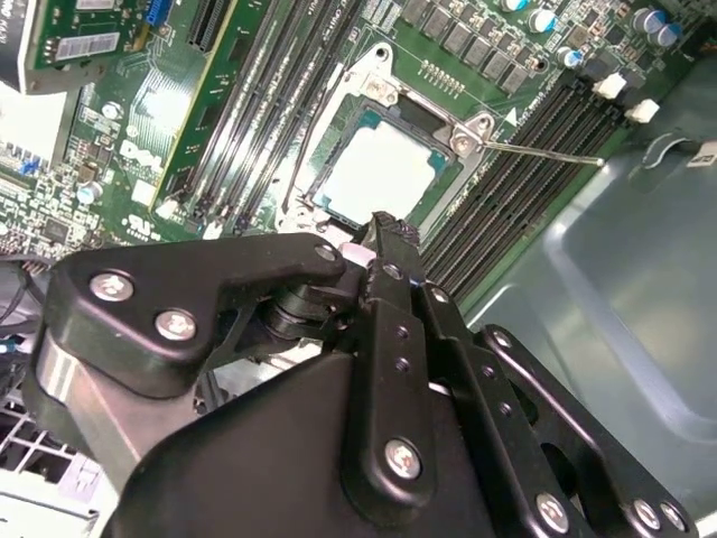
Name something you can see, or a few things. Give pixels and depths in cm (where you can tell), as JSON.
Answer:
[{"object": "cpu", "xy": [379, 168], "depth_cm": 20.7}, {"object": "thin wire locking lever", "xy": [543, 151]}]

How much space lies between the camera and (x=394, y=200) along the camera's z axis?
216mm

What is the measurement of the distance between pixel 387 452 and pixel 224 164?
18.0cm

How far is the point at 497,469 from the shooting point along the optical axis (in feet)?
0.234

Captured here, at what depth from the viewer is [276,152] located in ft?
0.688

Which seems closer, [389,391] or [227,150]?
[389,391]

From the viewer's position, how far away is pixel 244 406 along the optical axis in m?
0.067

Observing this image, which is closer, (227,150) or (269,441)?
(269,441)

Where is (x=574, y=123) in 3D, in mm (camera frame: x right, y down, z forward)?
(99, -65, 201)

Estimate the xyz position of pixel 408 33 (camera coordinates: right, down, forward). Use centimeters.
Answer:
(2.2, -9.8, 18.4)

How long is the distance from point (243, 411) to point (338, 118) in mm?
163

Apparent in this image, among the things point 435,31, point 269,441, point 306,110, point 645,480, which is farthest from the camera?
point 306,110

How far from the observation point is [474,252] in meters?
0.238

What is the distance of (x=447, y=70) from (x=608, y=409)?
0.150 m

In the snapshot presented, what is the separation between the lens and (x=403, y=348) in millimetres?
87

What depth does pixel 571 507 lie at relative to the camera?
0.069 metres

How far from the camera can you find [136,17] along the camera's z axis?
0.535 feet

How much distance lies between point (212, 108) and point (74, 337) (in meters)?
0.144
